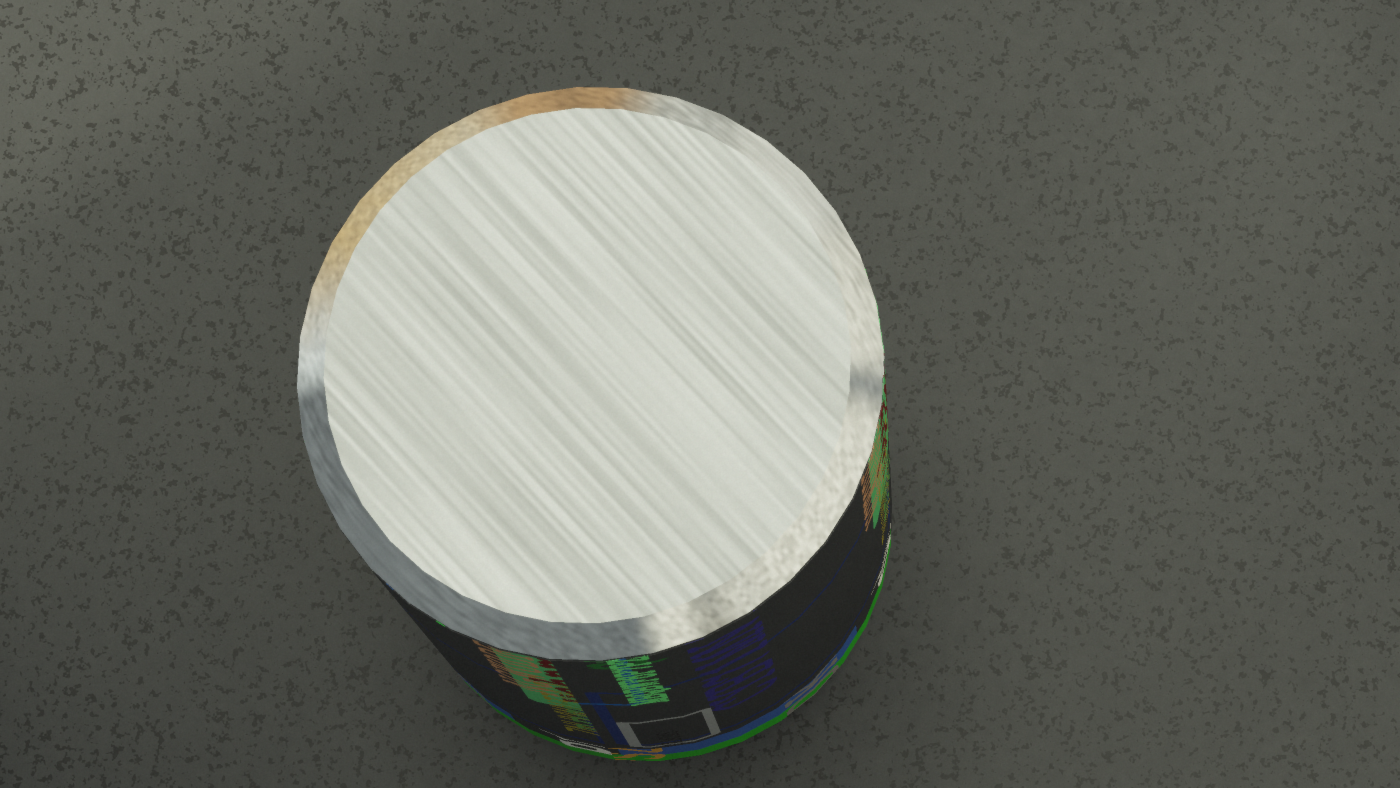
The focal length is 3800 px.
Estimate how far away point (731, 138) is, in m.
0.479
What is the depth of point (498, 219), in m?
0.478
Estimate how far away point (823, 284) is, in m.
0.473
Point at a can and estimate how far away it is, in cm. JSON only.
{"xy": [607, 417], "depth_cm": 47.1}
